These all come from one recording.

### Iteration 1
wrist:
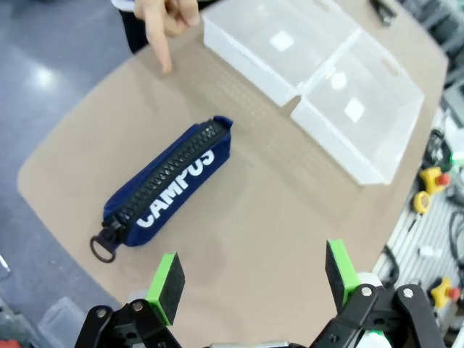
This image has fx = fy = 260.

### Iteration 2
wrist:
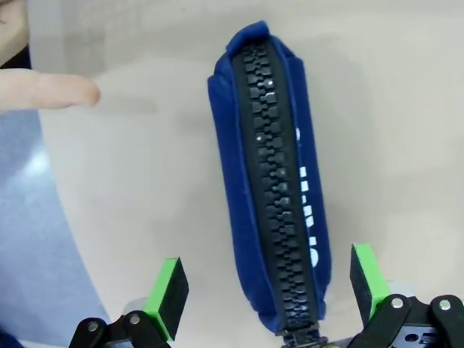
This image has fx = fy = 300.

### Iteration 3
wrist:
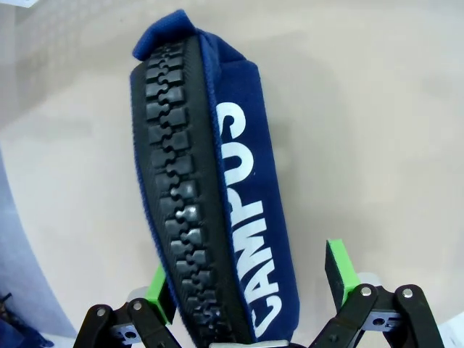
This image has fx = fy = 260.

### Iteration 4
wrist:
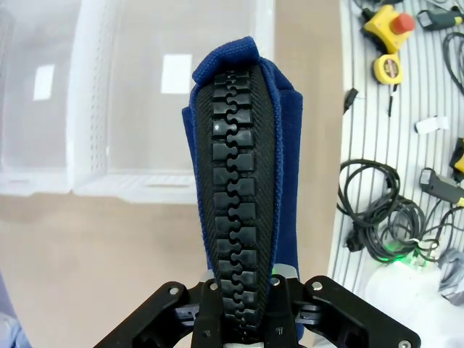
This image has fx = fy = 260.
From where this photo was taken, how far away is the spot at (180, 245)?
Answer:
Roughly 0.346 meters.
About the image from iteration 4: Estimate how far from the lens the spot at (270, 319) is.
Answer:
The camera is 0.083 meters from the spot at (270, 319).
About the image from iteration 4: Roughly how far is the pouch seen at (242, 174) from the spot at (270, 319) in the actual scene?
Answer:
Roughly 0.053 meters in a straight line.
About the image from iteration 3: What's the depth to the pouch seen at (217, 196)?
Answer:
About 0.087 meters from the camera.
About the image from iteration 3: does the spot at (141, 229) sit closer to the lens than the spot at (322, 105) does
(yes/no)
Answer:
no
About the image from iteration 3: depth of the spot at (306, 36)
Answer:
Approximately 0.153 meters.
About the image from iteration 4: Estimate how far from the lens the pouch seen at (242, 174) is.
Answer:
Its depth is about 0.073 meters.
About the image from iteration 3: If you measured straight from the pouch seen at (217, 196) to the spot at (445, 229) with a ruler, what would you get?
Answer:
Approximately 0.211 meters.
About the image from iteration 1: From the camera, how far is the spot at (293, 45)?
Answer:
It's about 0.499 meters away.
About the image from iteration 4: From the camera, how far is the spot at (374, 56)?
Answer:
The camera is 0.444 meters from the spot at (374, 56).
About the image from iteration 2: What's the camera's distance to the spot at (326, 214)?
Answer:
The camera is 0.254 meters from the spot at (326, 214).
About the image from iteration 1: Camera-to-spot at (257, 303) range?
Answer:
The depth is 0.383 meters.
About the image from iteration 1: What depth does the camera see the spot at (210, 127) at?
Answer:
0.333 meters.
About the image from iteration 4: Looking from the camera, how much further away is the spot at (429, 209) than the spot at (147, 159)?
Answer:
It's 0.176 meters deeper.
